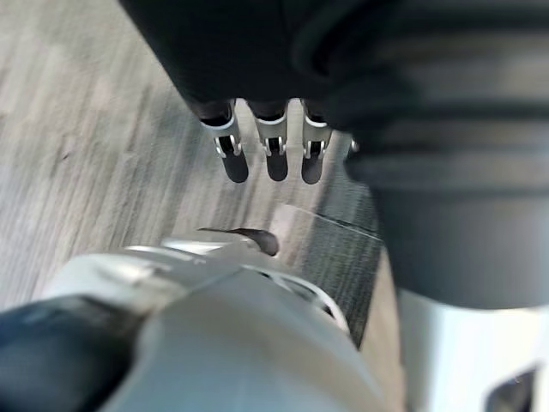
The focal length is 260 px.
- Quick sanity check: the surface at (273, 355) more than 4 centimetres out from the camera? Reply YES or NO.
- YES
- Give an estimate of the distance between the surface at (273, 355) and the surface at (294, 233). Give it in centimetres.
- 47.9 centimetres
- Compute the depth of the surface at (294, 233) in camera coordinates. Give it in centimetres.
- 57.6 centimetres
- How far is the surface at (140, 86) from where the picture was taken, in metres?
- 0.573 metres
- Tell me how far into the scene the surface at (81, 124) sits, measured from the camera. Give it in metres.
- 0.575 metres
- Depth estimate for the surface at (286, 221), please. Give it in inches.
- 22.7 inches
